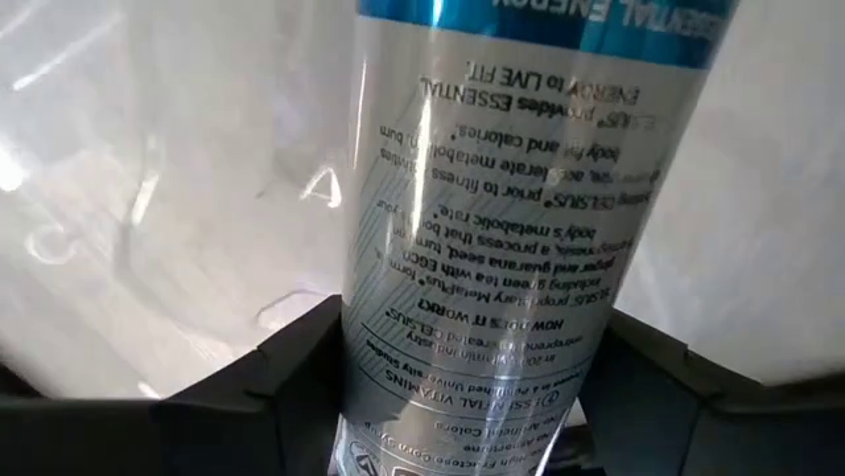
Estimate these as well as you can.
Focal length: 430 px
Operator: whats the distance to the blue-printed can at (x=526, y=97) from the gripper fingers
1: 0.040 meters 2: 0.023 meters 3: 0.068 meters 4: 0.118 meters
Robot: 3
